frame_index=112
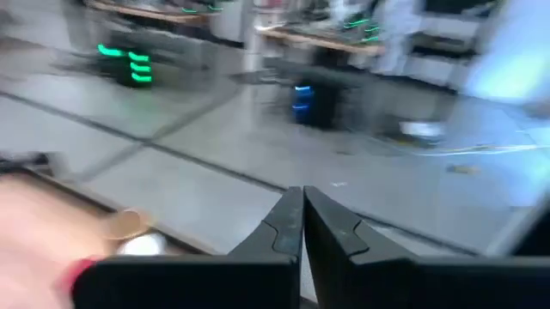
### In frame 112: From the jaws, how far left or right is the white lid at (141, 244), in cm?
left: 18.0

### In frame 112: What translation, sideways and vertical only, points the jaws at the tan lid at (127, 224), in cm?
left: 21.7; down: 17.6

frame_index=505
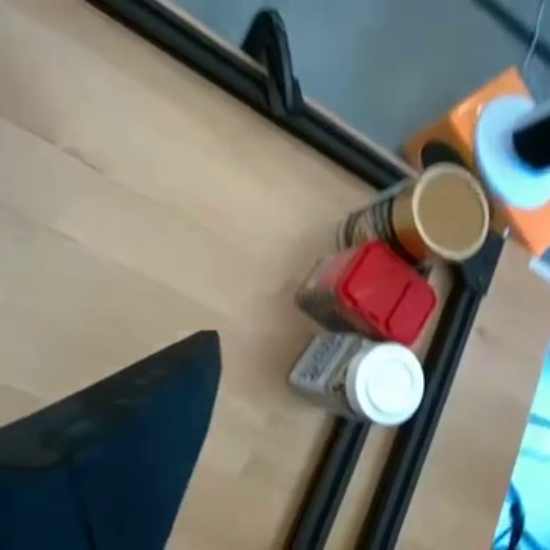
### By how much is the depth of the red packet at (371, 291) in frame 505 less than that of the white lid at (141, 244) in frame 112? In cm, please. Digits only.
4.9

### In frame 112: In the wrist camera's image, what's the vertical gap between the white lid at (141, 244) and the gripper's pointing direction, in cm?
down: 18.1

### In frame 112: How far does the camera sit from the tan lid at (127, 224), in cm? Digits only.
39.3

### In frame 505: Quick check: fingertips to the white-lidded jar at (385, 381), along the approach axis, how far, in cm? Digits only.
14.3

